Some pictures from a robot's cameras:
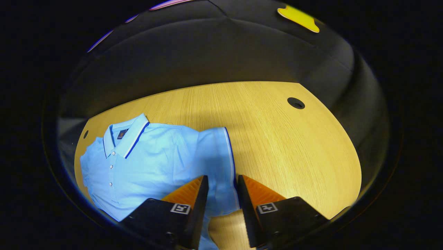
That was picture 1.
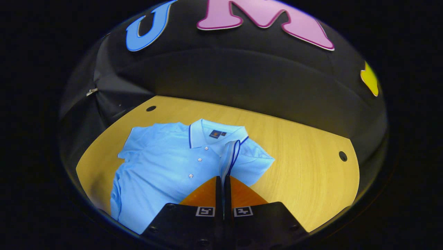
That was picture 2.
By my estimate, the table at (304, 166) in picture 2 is 20 centimeters from the camera.
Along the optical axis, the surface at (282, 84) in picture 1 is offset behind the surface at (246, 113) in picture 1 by 8 centimeters.
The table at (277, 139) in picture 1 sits 18 centimeters from the camera.
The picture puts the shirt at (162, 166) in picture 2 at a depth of 22 centimeters.
